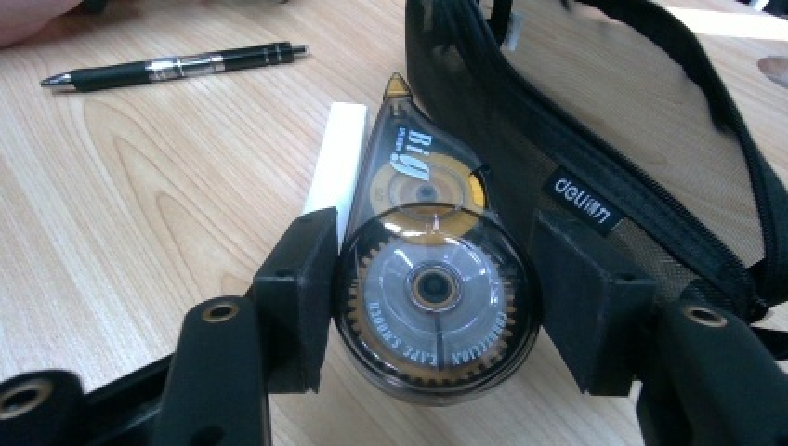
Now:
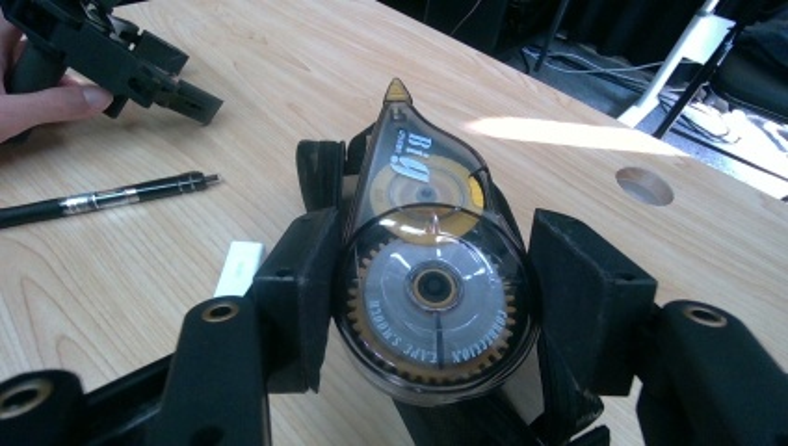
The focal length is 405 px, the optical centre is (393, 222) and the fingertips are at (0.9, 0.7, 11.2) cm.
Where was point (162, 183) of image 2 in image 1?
[248, 51]
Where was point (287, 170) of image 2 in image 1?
[377, 46]
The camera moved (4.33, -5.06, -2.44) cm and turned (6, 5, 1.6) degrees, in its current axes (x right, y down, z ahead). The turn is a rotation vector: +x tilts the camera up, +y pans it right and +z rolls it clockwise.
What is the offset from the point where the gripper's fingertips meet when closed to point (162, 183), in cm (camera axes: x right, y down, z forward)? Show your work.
Match in image 1: (248, 51)
Lens distortion: small
With the camera's turn undone = (248, 51) rotated by (-6, -5, -1.6) degrees = (209, 98)
Shift in y = 98 − 183 = -85 px
Pixels from centre = 98 − 222 = -124 px
Depth = (focal length × move down − pixels from centre × move ahead) ÷ shift = (405 × (-5.06) − (-124) × (-2.44)) ÷ (-85) = (-2049.3 − 302.56) ÷ (-85) = -2351.86 ÷ (-85) = 27.7 cm
Right of the camera = (x − centre x) × depth ÷ focal length = (162 − 393) × 27.7 ÷ 405 = -15.8 cm
Down from the camera = (y − centre y) × depth ÷ focal length = (183 − 222) × 27.7 ÷ 405 = -2.7 cm
Offset = (right, down, depth) − fingertips = (-15.8, -2.7, 27.7) − (0.9, 0.7, 11.2) = (-16.7, -3.4, 16.5) cm
Between the fingers? no
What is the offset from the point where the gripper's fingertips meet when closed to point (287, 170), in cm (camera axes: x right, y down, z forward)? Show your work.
Match in image 1: (377, 46)
Lens distortion: small
With the camera's turn undone = (377, 46) rotated by (-6, -5, -1.6) degrees = (338, 94)
Shift in y = 94 − 170 = -76 px
Pixels from centre = 94 − 222 = -128 px
Depth = (focal length × move down − pixels from centre × move ahead) ÷ shift = (405 × (-5.06) − (-128) × (-2.44)) ÷ (-76) = (-2049.3 − 312.32) ÷ (-76) = -2361.62 ÷ (-76) = 31.1 cm
Right of the camera = (x − centre x) × depth ÷ focal length = (287 − 393) × 31.1 ÷ 405 = -8.1 cm
Down from the camera = (y − centre y) × depth ÷ focal length = (170 − 222) × 31.1 ÷ 405 = -4.0 cm
Offset = (right, down, depth) − fingertips = (-8.1, -4.0, 31.1) − (0.9, 0.7, 11.2) = (-9.0, -4.7, 19.9) cm
Between the fingers? no
